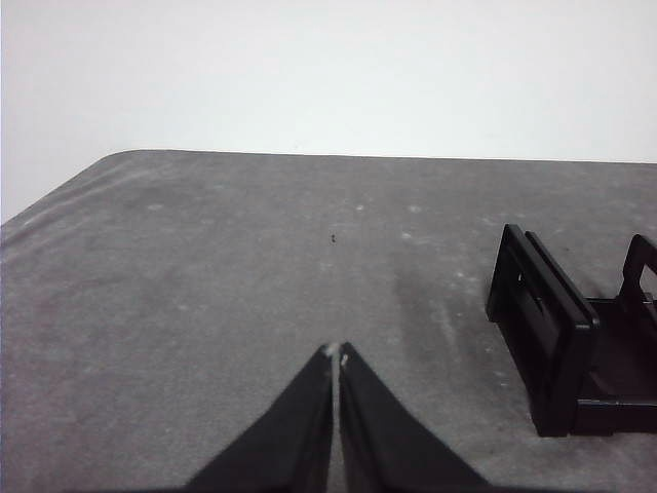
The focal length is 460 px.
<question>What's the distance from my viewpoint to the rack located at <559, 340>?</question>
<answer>24.6 cm.</answer>
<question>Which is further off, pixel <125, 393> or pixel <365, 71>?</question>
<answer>Pixel <365, 71>.</answer>
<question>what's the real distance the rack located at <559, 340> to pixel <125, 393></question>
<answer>25.5 cm.</answer>
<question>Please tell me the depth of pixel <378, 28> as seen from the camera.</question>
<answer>64.7 cm.</answer>
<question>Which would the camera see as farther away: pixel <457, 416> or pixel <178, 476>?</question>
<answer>Pixel <457, 416>.</answer>
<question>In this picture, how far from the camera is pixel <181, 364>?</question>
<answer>31.5 cm.</answer>
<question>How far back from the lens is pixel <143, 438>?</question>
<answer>26.1 cm.</answer>
